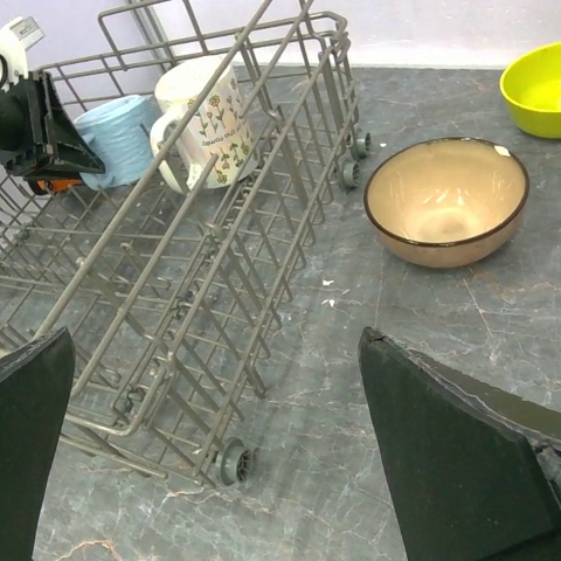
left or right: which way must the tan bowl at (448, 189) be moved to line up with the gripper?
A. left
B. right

A

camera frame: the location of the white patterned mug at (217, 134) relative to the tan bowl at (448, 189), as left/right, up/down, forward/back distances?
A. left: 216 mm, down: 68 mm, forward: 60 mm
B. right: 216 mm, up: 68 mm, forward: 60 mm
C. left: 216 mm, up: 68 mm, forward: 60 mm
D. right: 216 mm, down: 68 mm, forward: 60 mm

C

